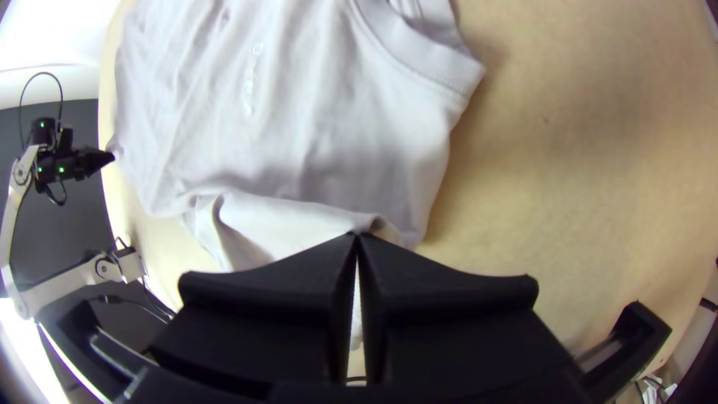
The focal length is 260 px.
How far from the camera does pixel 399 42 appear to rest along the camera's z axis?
12.7cm

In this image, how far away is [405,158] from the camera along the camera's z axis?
0.137 metres

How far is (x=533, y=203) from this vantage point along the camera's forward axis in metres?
0.120

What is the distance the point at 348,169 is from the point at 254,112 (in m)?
0.084

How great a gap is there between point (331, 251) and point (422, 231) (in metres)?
0.081

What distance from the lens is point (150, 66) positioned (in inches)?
9.59

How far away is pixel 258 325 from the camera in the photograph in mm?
35

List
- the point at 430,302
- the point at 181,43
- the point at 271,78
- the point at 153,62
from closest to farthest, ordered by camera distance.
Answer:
the point at 430,302
the point at 271,78
the point at 181,43
the point at 153,62

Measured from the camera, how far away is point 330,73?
14.5 centimetres

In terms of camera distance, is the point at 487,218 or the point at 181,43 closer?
the point at 487,218

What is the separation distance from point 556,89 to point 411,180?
0.101m

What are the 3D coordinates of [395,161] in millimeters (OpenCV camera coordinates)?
(21, -5, 140)

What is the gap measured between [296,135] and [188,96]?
144mm

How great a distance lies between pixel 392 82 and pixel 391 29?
0.032m

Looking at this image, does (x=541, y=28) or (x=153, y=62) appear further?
(x=153, y=62)

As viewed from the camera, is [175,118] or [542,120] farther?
[175,118]

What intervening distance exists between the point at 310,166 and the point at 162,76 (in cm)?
24.3

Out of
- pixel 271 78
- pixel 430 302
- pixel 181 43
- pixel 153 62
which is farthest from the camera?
pixel 153 62

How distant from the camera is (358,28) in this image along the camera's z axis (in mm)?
135

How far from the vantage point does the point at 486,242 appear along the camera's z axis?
0.438ft

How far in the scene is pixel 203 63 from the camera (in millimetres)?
193

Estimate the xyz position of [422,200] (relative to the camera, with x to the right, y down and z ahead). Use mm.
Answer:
(35, 16, 138)

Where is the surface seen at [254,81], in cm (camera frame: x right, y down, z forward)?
(-7.6, -6.6, 17.1)
